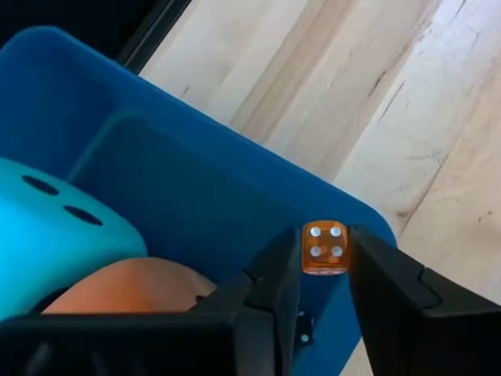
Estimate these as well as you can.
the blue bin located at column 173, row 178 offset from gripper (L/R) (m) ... 0.082 to the left
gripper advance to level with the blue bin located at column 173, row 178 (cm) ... 9.0
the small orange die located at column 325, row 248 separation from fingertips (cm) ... 0.8
